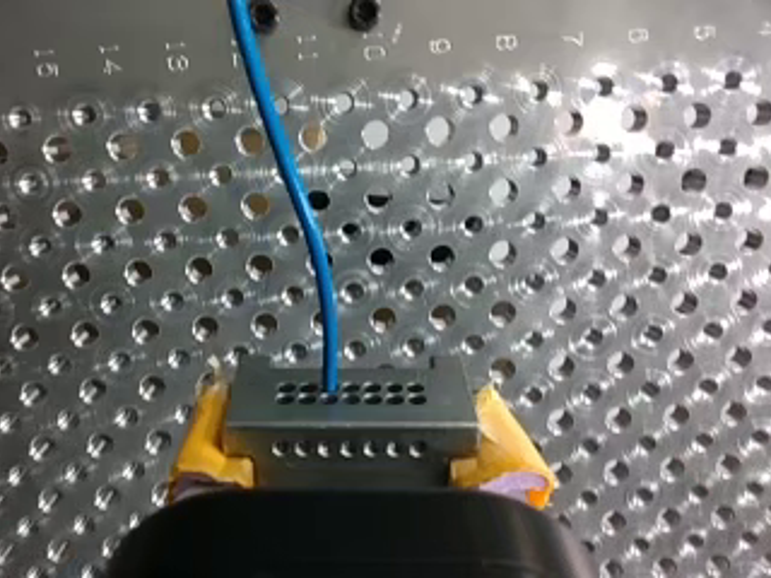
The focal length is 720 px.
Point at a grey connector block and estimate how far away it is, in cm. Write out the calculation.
Pixel: (377, 434)
Endpoints: (227, 422), (475, 422)
Span in pixels = 475 − 227 = 248 px
Real span ≈ 4.3 cm
Distance from the camera = focal length × real span / span in pixels = 720 × 4.3 / 248 = 12.5 cm
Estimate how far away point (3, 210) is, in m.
0.23
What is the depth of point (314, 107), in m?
0.23
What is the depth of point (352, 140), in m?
0.23
